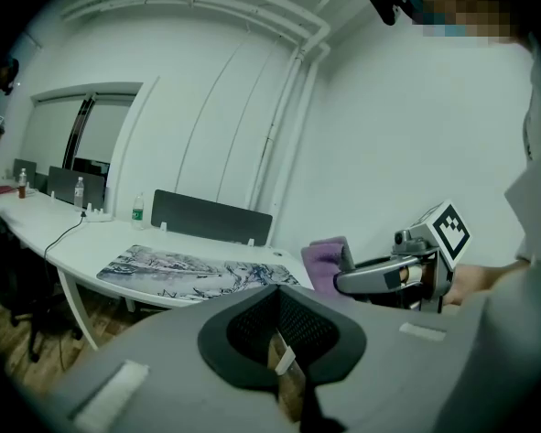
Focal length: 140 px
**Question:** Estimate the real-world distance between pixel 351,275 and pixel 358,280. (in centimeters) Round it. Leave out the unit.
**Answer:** 1

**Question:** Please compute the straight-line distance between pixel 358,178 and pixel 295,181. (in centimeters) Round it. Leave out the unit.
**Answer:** 50

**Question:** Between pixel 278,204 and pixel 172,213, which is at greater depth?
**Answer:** pixel 278,204

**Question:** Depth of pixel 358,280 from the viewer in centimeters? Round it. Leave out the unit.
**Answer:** 13

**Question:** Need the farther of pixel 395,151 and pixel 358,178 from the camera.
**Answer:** pixel 358,178

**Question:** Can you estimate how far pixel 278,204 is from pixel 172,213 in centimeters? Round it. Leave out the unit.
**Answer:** 74

